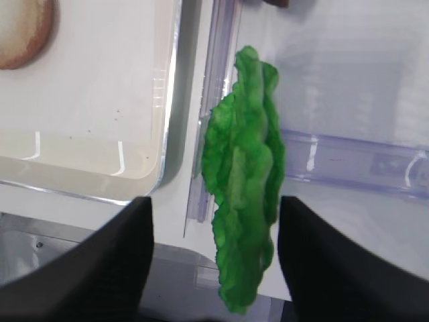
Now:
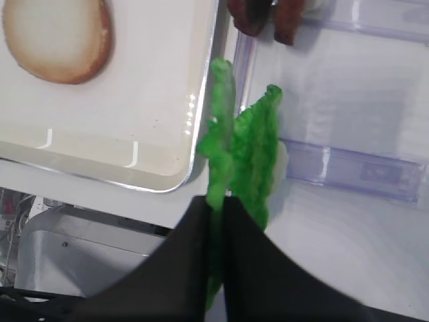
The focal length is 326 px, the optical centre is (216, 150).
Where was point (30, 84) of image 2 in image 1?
out of view
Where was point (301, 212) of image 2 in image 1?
hidden
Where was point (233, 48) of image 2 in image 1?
[210, 15]
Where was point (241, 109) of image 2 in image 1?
[223, 93]
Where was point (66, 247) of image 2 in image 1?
[41, 248]
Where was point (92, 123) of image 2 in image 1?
[38, 117]
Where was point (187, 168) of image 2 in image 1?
[158, 168]
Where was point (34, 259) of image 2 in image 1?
[8, 261]
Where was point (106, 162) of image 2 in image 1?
[61, 164]
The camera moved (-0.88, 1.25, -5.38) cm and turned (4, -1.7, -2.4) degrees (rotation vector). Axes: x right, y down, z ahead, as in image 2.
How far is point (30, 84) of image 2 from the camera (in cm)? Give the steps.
Same point in image 1: out of view, so can't triangulate
Depth ≈ 30.8 cm
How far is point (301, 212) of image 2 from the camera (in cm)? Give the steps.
Same point in image 1: hidden, so can't triangulate
Depth ≈ 28.9 cm
